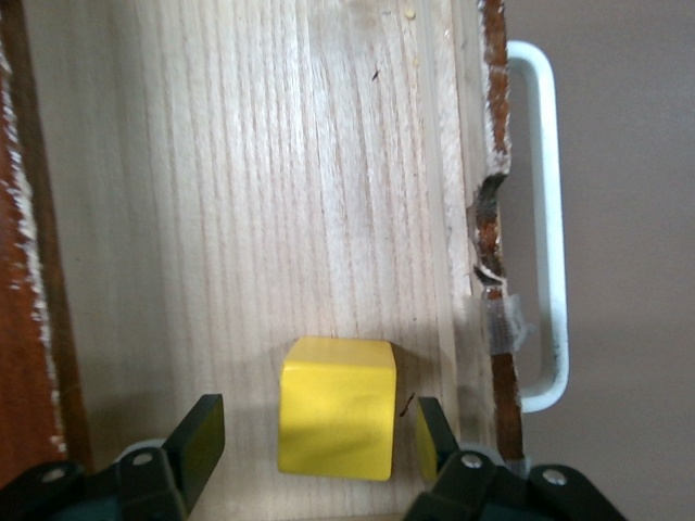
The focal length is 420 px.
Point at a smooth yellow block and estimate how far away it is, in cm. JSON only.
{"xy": [337, 380], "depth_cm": 17.5}
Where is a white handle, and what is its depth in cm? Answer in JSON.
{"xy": [529, 62], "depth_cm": 18.5}
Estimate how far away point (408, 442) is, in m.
0.229
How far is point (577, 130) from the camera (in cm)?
31.5
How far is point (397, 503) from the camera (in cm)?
23.2
